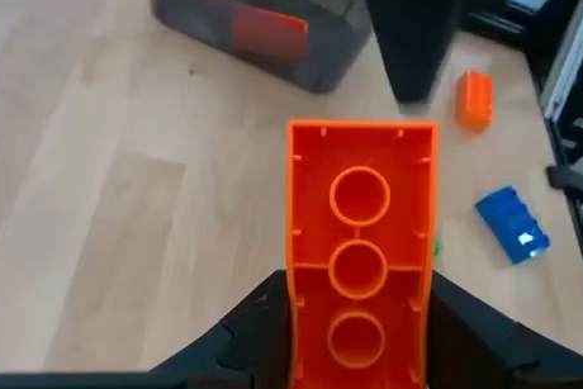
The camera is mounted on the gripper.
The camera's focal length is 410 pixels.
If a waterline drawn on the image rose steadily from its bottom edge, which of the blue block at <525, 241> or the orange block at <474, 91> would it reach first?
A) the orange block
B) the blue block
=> B) the blue block
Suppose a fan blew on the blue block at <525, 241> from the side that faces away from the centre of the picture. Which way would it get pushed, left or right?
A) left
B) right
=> A) left
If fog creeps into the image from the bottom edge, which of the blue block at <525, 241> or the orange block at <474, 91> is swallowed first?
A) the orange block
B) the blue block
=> B) the blue block
